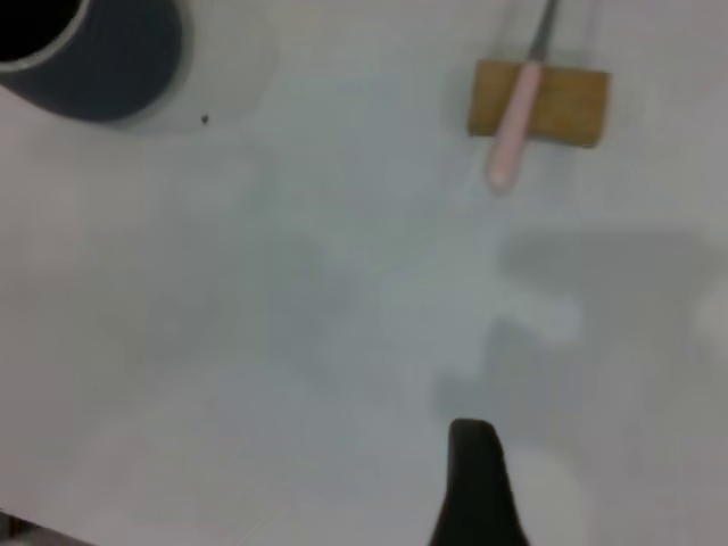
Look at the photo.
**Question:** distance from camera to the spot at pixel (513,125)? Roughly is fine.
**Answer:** 322 mm

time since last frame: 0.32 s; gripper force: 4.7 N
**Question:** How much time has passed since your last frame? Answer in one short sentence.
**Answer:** It has been 0.32 s since my last frame.

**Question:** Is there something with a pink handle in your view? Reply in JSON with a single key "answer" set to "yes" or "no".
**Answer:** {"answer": "yes"}

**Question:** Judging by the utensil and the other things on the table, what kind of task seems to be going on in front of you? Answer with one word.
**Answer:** Tabletop

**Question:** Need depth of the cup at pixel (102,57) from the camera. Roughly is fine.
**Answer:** 324 mm

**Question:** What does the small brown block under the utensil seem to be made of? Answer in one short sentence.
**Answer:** It seems to be made of wood.

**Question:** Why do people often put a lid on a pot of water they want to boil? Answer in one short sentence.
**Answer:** A lid keeps the heat in, so the water boils sooner.

